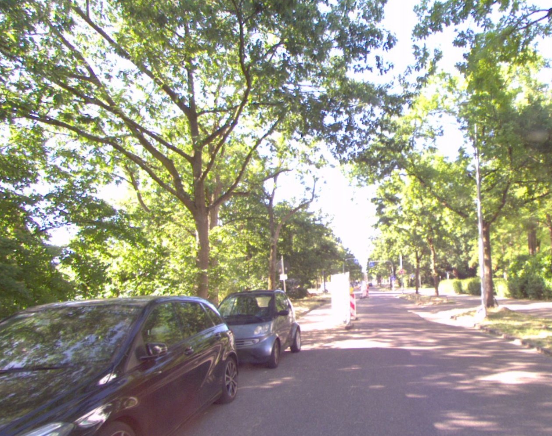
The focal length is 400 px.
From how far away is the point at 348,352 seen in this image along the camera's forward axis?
9.28 m

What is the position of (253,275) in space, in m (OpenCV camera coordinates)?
(-1.72, 5.29, 38.00)

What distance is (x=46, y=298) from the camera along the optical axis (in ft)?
31.8

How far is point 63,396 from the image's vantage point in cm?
314

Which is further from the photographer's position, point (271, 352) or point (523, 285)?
point (523, 285)

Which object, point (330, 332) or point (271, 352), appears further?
point (330, 332)

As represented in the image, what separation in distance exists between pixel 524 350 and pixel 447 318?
8.87 metres

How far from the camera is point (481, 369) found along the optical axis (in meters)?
6.52

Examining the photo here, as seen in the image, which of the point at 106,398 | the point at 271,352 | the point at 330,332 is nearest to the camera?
the point at 106,398

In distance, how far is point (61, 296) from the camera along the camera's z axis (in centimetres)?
1036

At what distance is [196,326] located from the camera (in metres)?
5.27

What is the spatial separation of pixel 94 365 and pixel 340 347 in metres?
7.52

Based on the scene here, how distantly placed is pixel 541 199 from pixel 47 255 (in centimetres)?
1743

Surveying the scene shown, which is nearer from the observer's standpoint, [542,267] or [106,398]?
[106,398]

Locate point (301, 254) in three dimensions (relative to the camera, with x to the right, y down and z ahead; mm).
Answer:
(2299, 2991, 33466)

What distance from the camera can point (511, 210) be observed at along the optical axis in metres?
16.1

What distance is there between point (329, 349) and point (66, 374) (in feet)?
24.8

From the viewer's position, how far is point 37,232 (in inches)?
377

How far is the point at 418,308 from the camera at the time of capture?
77.2ft

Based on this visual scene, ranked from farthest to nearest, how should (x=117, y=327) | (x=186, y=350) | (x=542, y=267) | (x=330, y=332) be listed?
(x=542, y=267)
(x=330, y=332)
(x=186, y=350)
(x=117, y=327)

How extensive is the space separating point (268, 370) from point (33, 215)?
5817 mm

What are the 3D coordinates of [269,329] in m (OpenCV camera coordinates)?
(-0.08, 2.15, 7.82)

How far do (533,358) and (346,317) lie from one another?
733cm
